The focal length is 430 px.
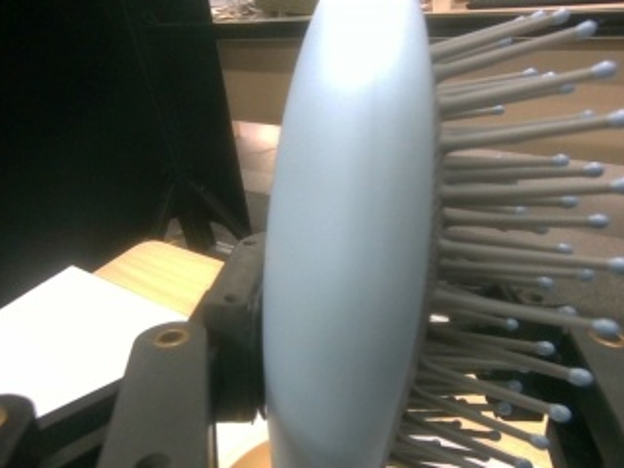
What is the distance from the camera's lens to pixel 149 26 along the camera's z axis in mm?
1203

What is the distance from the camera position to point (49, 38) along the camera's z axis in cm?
107.3

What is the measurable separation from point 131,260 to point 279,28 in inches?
30.79

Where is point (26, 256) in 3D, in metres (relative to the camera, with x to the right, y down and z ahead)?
(-0.759, 0.060, 1.149)

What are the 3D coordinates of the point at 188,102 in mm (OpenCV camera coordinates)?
(-372, -398, 1291)

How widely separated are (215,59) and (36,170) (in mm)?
554

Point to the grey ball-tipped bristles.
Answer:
(539, 195)

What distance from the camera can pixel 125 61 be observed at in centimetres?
125.5

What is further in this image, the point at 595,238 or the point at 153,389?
the point at 595,238

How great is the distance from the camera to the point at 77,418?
6.5 cm

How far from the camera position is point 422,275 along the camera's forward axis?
5.6 cm

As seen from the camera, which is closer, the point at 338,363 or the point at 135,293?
the point at 338,363

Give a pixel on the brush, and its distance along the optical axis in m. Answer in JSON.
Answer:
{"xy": [350, 254], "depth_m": 0.054}

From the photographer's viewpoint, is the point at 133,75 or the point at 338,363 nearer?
the point at 338,363

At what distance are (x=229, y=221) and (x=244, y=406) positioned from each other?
4.786 feet

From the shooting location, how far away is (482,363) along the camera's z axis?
0.074 meters

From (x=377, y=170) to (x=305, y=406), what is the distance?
36 mm

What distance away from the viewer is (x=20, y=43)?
1.022 metres

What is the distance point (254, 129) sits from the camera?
2.861m
